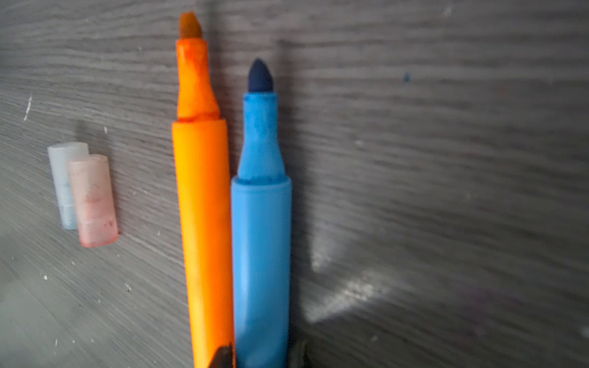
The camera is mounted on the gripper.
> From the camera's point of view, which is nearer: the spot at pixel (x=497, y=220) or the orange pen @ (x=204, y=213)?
The spot at pixel (x=497, y=220) is closest.
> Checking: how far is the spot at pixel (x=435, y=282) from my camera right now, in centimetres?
It's roughly 7.1 centimetres from the lens.
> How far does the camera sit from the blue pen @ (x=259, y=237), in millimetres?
78 millimetres from the camera.
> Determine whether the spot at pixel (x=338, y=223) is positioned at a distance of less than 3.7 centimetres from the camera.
no
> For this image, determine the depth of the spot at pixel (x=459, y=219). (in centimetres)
The spot at pixel (x=459, y=219) sits about 6.6 centimetres away.
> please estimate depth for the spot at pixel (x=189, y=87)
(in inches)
The depth is 3.1 inches.
